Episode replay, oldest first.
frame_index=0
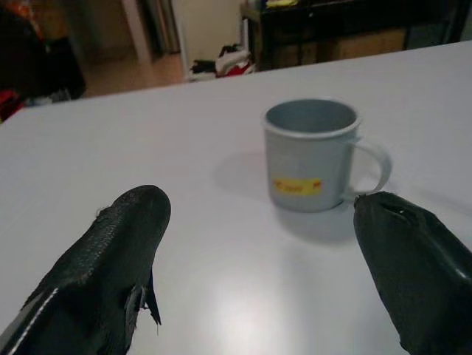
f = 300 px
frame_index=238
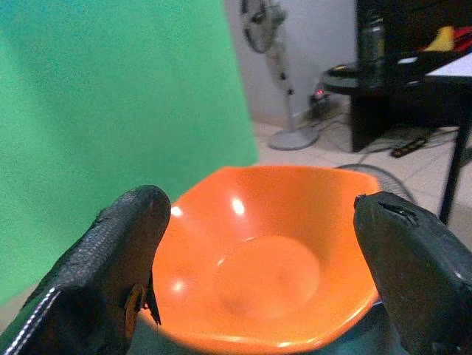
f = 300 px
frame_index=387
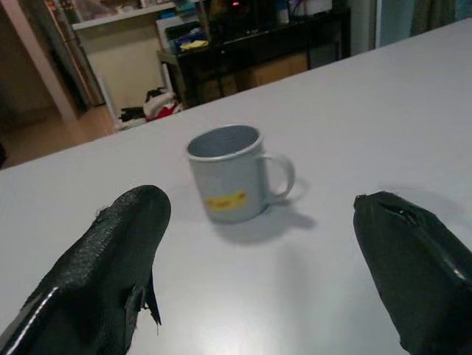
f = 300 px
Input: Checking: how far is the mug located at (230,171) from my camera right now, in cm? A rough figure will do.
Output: 28
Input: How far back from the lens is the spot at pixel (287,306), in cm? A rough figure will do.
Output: 23
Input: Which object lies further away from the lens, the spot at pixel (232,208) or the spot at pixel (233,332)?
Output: spot at pixel (232,208)
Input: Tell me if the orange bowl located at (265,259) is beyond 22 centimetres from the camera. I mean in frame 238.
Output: Yes
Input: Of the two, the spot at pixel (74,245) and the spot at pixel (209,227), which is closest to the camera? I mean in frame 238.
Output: spot at pixel (74,245)
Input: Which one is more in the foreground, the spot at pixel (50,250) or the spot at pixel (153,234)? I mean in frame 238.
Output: spot at pixel (153,234)
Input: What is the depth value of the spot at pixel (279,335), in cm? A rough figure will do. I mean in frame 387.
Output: 21
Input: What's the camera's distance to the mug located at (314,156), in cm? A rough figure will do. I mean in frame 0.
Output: 24
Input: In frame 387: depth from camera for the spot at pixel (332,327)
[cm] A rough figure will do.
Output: 21
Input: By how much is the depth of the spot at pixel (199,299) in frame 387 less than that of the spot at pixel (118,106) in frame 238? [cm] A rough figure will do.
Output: 8
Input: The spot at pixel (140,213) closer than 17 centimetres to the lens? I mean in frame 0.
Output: Yes
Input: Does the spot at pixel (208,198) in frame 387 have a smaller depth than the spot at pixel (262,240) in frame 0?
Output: No
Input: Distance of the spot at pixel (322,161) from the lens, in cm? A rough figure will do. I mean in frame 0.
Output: 24
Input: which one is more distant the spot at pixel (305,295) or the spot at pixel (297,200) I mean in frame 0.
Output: spot at pixel (297,200)
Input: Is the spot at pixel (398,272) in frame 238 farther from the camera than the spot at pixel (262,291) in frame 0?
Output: No
